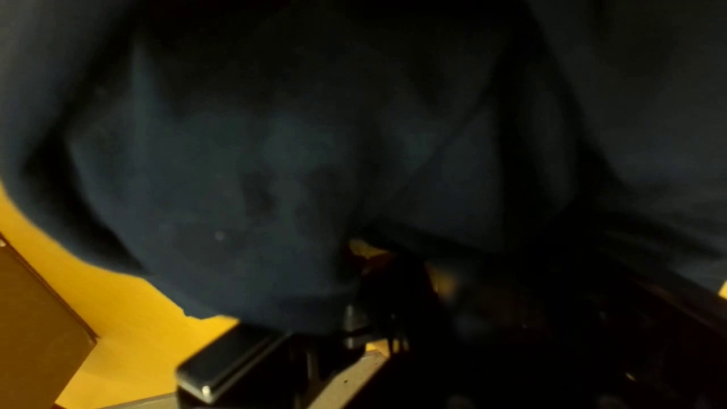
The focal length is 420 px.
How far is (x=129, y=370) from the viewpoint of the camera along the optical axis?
0.498 metres

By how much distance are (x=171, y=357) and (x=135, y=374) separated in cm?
10.7

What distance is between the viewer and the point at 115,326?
421 millimetres

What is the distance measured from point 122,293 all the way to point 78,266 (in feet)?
0.136

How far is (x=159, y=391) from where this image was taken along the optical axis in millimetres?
516

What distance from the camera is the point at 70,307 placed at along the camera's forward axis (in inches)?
16.49

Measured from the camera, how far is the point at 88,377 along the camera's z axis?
560mm

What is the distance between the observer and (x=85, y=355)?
1.460ft

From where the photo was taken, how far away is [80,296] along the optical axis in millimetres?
396

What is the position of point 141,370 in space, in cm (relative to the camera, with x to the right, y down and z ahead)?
(-25.8, 19.0, 48.3)

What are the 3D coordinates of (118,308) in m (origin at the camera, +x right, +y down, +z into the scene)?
(-0.231, 0.096, 0.392)

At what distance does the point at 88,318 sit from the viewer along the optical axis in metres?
0.426

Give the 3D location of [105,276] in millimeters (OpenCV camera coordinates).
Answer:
(-220, 60, 355)

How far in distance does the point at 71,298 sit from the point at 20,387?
0.086 m

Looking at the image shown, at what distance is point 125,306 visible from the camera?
1.264 feet

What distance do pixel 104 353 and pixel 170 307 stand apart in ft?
0.632
